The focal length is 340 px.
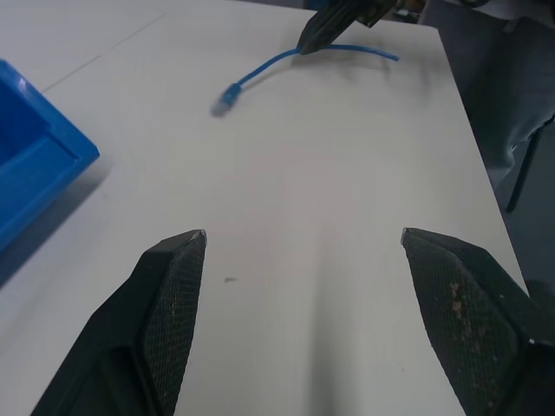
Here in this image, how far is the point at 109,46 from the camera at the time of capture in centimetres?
38.2

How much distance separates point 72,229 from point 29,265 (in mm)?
29

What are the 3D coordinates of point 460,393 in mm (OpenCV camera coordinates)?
(39, 39, 71)

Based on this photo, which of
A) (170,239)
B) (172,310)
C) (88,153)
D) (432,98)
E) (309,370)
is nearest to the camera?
(172,310)

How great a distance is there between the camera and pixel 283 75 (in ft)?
1.146

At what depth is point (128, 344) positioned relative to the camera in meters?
0.057

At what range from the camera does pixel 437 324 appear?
3.20 inches

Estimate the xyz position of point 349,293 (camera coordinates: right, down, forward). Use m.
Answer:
(0.039, 0.046, 0.186)

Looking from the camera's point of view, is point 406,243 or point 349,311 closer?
point 406,243

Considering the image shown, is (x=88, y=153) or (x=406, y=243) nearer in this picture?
(x=406, y=243)

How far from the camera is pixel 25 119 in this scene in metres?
0.211

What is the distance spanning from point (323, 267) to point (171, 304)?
13.5 cm

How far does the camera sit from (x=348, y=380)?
154 mm

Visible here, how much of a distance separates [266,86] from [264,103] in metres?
0.032

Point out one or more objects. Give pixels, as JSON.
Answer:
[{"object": "cable", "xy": [277, 57]}]

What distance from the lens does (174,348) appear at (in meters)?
0.073

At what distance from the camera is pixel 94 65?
34.6 centimetres

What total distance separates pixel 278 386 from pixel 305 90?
0.269 meters
